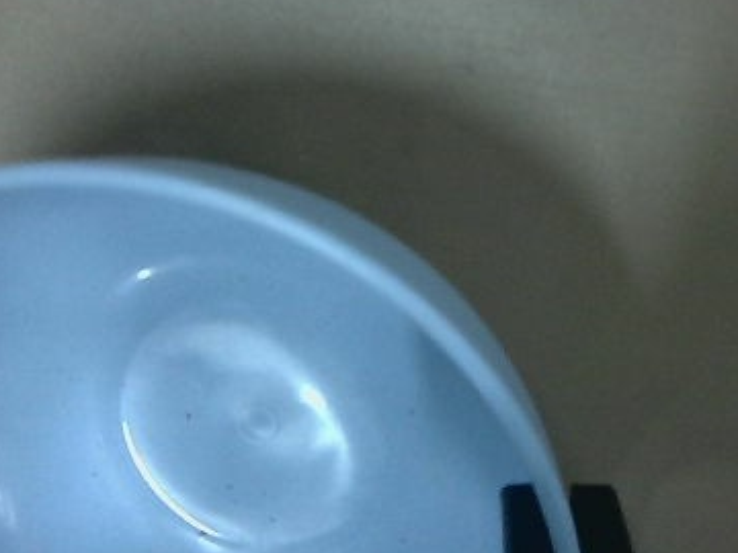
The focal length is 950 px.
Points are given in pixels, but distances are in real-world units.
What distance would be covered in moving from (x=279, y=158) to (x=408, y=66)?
30 millimetres

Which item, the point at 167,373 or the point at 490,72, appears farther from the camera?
the point at 167,373

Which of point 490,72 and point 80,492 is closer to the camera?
point 490,72

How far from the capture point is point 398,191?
17.5cm

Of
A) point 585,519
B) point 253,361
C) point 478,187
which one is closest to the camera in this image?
point 585,519

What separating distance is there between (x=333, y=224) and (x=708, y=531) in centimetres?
9.6

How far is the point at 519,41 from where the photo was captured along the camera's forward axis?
0.161 meters

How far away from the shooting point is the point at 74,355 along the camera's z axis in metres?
0.197

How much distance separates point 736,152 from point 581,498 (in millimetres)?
65

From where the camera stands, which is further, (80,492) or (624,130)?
(80,492)

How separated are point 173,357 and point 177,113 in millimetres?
50

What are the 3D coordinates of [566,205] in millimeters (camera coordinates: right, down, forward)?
(36, -13, 169)

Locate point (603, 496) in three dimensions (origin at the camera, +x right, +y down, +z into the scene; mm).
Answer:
(37, 35, 151)

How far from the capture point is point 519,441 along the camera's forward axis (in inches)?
6.15

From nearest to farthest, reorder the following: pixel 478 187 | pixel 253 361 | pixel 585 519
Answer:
pixel 585 519 → pixel 478 187 → pixel 253 361

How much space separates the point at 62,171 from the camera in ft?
0.537

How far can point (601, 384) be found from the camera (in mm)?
180

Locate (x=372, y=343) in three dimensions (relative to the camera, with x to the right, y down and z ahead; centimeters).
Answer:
(0.1, 1.3, 18.7)

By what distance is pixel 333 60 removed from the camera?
169 millimetres

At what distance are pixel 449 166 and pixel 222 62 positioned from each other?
0.148 feet

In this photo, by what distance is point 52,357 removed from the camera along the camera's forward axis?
19.6 cm

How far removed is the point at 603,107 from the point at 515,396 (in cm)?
5.3

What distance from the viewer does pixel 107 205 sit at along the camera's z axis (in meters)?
0.176
